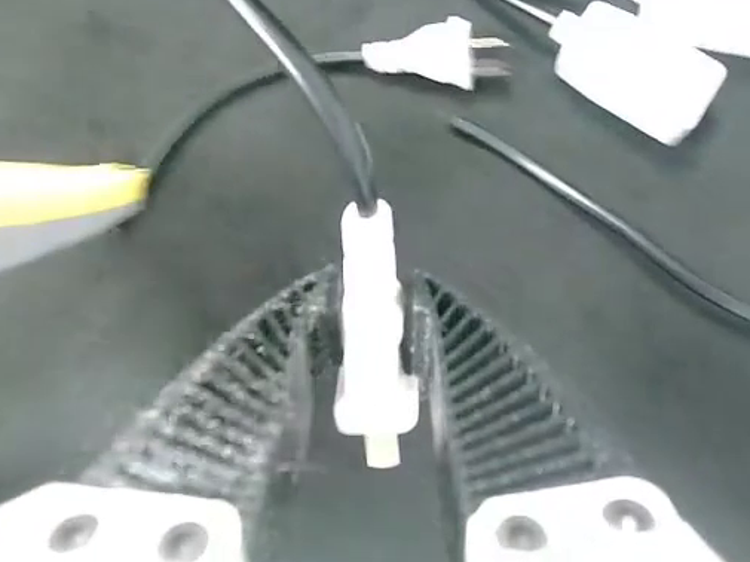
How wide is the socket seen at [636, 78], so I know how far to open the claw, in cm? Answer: Roughly 3.4 cm
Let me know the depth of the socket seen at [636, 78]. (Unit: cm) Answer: Roughly 24.1 cm
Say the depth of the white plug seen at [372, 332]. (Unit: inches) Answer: Roughly 4.9 in
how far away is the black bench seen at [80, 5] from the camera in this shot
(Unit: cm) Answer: Roughly 29.4 cm
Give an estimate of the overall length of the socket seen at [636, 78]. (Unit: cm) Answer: Roughly 6.5 cm
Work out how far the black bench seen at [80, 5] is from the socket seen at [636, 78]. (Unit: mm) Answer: Roughly 233 mm
